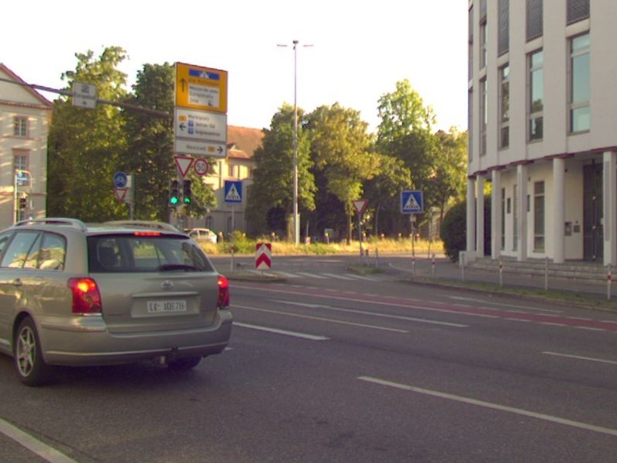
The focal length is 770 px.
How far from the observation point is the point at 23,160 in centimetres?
6999

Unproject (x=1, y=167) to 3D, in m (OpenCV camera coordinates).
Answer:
(-26.87, -5.50, 68.38)

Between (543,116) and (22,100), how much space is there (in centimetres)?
5518

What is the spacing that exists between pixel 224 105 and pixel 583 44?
12333 millimetres

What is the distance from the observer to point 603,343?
1083cm

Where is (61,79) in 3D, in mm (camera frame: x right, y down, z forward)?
(-23524, -14080, 73970)

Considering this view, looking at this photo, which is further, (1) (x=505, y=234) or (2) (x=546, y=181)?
(1) (x=505, y=234)

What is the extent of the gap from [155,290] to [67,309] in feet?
2.42

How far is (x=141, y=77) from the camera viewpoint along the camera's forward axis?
224ft

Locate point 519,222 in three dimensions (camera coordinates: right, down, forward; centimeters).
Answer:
(894, -39, 3245)

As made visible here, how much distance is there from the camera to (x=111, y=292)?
653 centimetres

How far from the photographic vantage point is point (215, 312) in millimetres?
7223

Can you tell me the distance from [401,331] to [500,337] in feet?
4.71

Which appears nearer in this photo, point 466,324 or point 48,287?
point 48,287

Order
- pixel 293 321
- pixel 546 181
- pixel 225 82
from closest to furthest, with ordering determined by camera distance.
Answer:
pixel 293 321 → pixel 225 82 → pixel 546 181

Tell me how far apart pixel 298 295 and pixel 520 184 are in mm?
13105

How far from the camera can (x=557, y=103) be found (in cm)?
2575

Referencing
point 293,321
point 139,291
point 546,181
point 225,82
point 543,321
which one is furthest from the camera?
point 546,181

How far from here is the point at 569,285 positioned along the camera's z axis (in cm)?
2315

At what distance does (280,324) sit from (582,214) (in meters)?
19.4

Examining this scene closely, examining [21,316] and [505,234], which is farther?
[505,234]

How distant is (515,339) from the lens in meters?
11.1

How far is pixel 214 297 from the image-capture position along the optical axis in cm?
723
